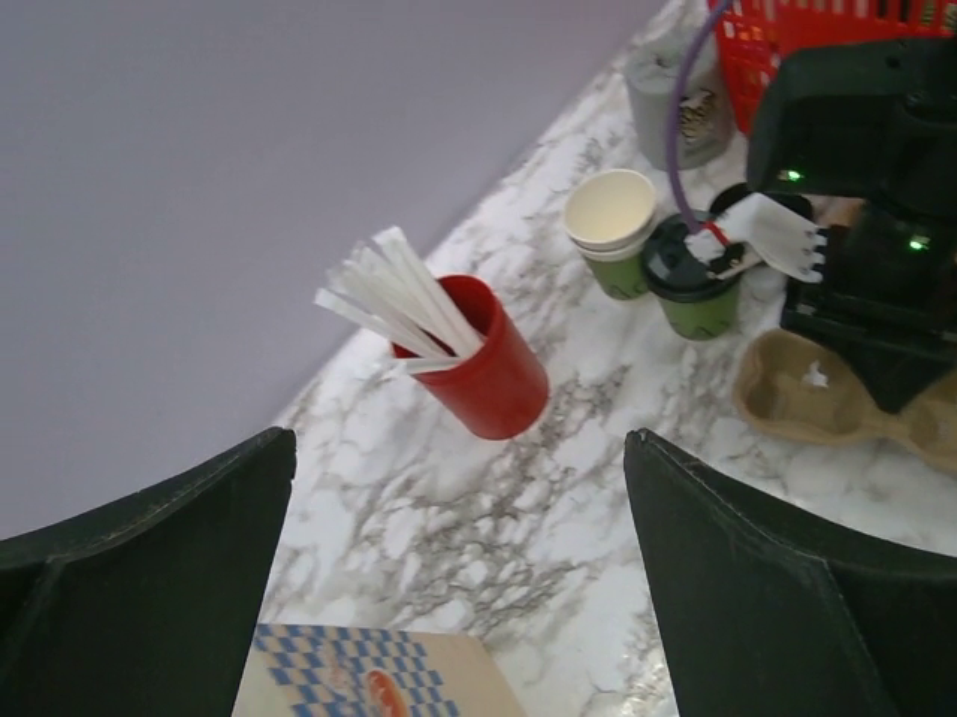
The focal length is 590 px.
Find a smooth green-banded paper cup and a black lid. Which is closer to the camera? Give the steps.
Smooth green-banded paper cup: pixel (609, 212), depth ≈ 54.7 cm
Black lid: pixel (676, 275), depth ≈ 49.1 cm
Comparison: 49.1 < 54.7
Answer: black lid
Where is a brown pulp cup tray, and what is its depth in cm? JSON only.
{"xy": [799, 392], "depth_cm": 52.1}
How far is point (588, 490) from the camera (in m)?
0.558
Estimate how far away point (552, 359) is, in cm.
64.1
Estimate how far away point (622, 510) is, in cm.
53.6
